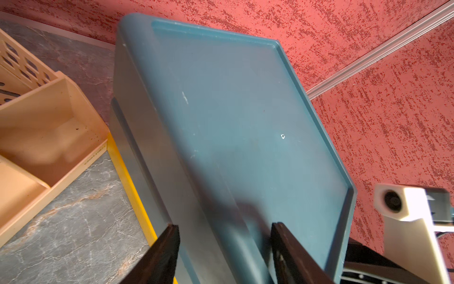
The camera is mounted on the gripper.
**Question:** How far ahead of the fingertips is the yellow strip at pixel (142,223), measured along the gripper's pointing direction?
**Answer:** 0.093 meters

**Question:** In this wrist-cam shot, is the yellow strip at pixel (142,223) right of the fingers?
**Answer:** no

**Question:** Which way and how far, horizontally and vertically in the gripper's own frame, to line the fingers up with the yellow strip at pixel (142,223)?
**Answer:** 0.119 meters to the left, 0.116 meters down

